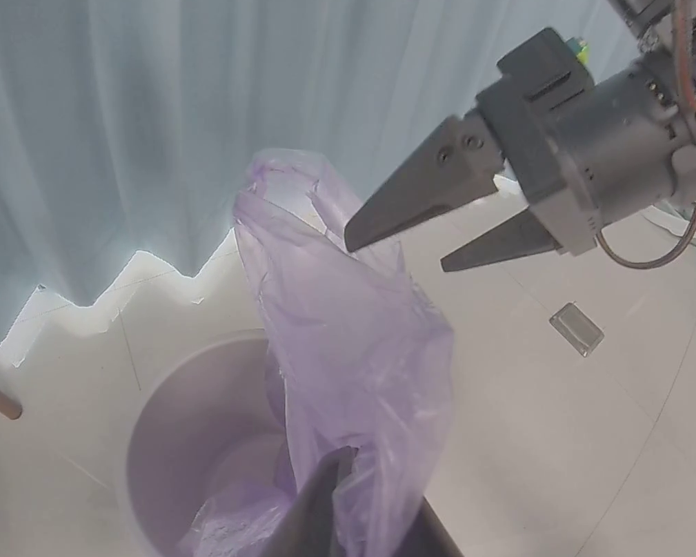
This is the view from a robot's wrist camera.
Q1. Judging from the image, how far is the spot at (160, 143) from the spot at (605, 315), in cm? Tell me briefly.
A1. Straight line: 100.4 centimeters.

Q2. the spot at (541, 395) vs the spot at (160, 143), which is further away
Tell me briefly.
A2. The spot at (541, 395).

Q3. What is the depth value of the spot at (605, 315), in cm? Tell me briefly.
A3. Around 76.6 centimeters.

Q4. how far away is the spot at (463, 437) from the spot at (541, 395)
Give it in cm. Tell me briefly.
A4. Estimated: 19.3 centimeters.

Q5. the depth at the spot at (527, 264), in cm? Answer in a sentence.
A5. Its depth is about 84.5 centimeters.

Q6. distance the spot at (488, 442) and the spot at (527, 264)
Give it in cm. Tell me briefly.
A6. approx 49.4 centimeters

